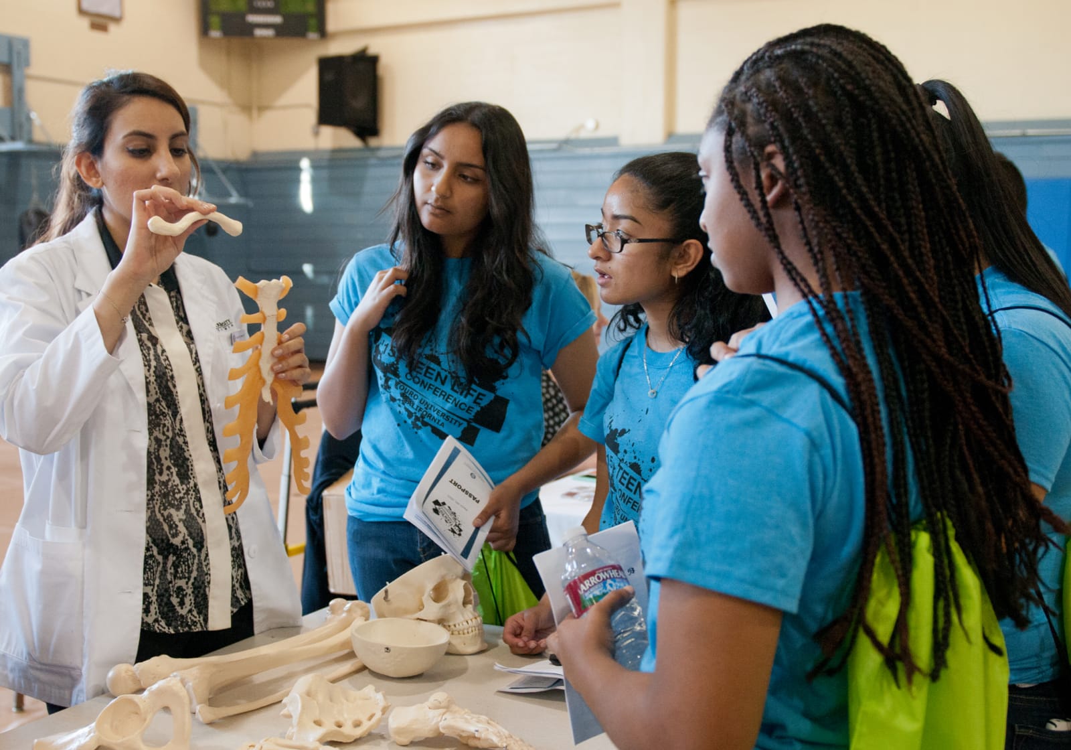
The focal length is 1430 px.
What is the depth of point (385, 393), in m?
2.354
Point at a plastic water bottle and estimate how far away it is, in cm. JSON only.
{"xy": [594, 586], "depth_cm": 158.9}
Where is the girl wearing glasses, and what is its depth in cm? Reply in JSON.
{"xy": [652, 345], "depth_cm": 219.0}
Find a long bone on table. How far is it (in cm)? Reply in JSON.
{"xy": [246, 663], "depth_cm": 194.0}
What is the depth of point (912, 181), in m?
1.397
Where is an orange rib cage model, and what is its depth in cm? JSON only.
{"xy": [262, 390], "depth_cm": 211.9}
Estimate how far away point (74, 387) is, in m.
1.975
